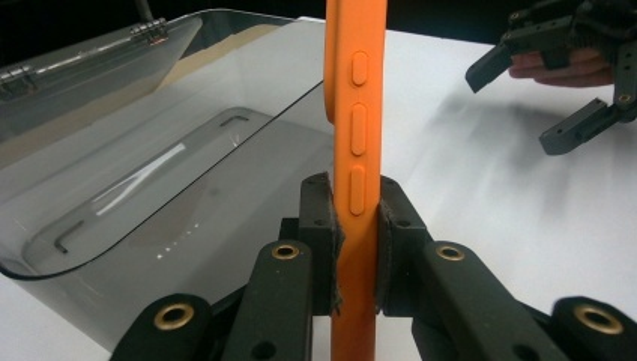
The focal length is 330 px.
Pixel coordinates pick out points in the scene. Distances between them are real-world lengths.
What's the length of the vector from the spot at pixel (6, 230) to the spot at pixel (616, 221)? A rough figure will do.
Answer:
Looks like 43 cm.
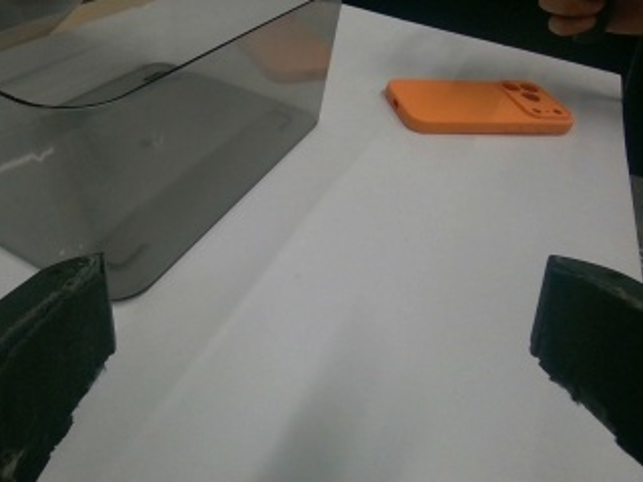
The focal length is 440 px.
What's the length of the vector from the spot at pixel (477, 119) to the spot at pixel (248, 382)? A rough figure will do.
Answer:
Looks like 29 cm.
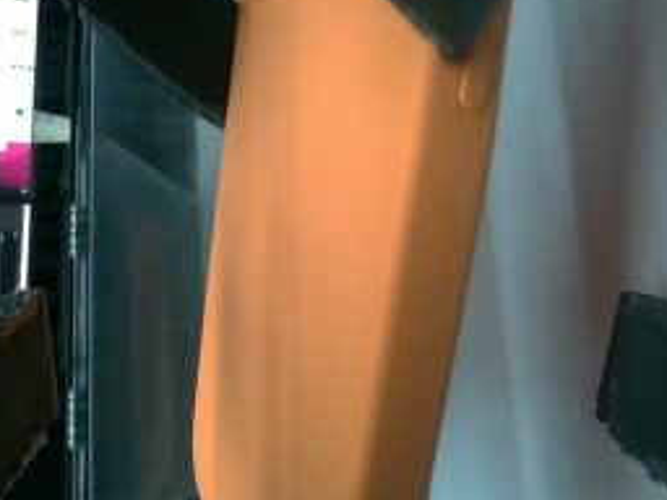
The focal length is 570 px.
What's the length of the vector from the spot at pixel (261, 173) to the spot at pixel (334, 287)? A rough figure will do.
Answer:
Looks like 3 cm.
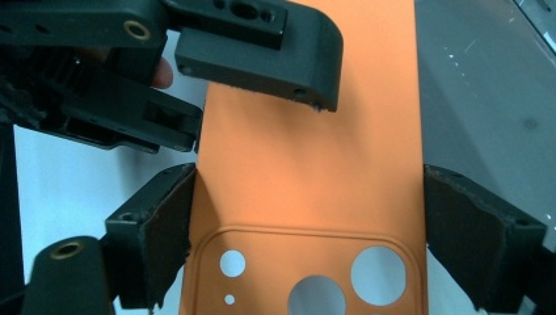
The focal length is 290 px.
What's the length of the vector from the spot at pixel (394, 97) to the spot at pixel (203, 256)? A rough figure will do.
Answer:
Looks like 7 cm.
